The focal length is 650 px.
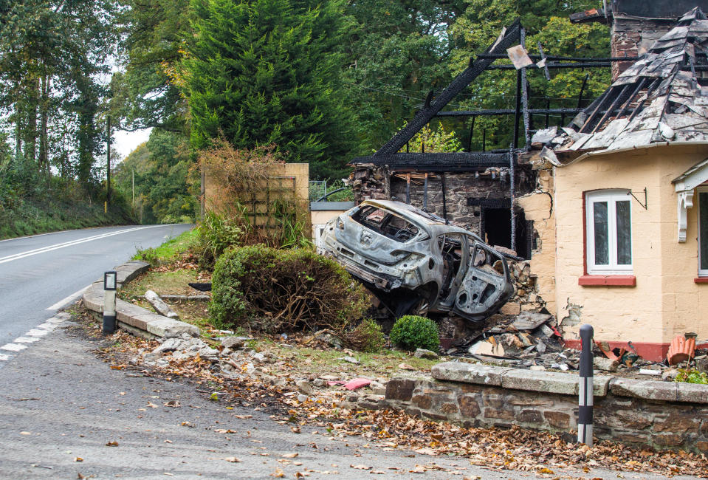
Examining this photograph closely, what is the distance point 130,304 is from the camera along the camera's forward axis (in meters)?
9.72

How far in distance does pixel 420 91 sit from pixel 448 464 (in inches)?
1224

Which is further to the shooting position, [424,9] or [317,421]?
[424,9]

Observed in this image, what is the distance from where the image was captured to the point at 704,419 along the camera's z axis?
5.32 metres

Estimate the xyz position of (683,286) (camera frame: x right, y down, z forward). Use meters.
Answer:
(5.45, 0.76, 10.75)

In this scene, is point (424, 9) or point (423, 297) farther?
point (424, 9)

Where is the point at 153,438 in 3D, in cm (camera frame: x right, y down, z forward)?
(-154, 152, 497)

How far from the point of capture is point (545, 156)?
11984mm

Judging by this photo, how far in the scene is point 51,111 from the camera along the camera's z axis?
37.8m

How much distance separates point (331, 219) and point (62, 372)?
6.56 m

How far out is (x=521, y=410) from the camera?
588 centimetres

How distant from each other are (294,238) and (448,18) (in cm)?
2582

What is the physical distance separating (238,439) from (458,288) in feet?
26.6

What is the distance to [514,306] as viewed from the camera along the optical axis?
13.4m

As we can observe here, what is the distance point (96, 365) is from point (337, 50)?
2588 cm

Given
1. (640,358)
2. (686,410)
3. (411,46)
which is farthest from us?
(411,46)

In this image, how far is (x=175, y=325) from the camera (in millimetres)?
8266

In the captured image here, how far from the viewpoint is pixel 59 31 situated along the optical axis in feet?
109

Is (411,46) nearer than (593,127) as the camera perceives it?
No

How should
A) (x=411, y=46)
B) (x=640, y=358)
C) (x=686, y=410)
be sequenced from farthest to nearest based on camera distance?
(x=411, y=46)
(x=640, y=358)
(x=686, y=410)

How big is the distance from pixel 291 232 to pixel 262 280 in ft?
19.1

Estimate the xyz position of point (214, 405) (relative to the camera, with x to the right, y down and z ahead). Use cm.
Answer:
(-132, 157, 615)

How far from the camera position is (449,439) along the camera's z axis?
19.1 feet
